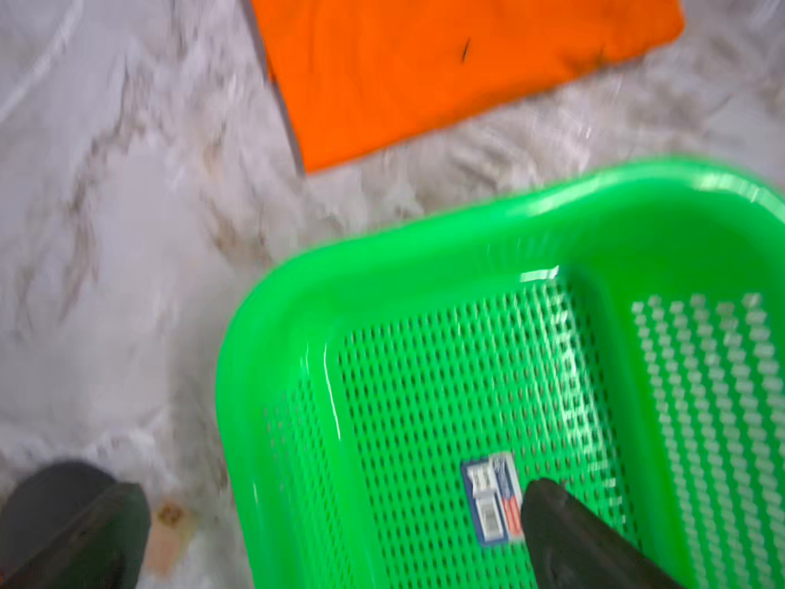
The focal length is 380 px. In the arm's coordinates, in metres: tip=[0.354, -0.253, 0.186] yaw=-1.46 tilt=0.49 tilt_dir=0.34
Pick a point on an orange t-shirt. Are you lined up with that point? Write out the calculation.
Orange t-shirt: at (418, 25)
Going straight down, the gripper lands at: (368, 360)
Error right in the picture ≈ 0.035 m
Error up in the picture ≈ 0.214 m
Picture right, in the arm's axes = (cos(yaw), sin(yaw)) = (cos(-1.46), sin(-1.46)) = (0.111, -0.994)
Picture up, in the arm's axes = (-sin(yaw), cos(yaw)) = (0.994, 0.111)
Move = error right × picture right + error up × picture up = 0.035 × (0.111, -0.994) + 0.214 × (0.994, 0.111) = (0.217, -0.011) m
Target = tip + move = (0.354, -0.253) + (0.217, -0.011) = (0.571, -0.264) m
Length of the move = √(0.217² + (-0.011)²) = 0.217 m
Lined up (within 0.02 m)? 0.217 ≥ 0.02, so no
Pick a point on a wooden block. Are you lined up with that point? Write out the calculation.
Wooden block: at (174, 523)
Going straight down, the gripper lands at: (368, 360)
Error right in the picture ≈ -0.131 m
Error up in the picture ≈ -0.102 m
Picture right, in the arm's axes = (cos(yaw), sin(yaw)) = (cos(-1.46), sin(-1.46)) = (0.111, -0.994)
Picture up, in the arm's axes = (-sin(yaw), cos(yaw)) = (0.994, 0.111)
Move = error right × picture right + error up × picture up = -0.131 × (0.111, -0.994) + (-0.102) × (0.994, 0.111) = (-0.116, 0.119) m
Target = tip + move = (0.354, -0.253) + (-0.116, 0.119) = (0.238, -0.134) m
Length of the move = √((-0.116)² + 0.119²) = 0.166 m
Lined up (within 0.02 m)? 0.166 ≥ 0.02, so no
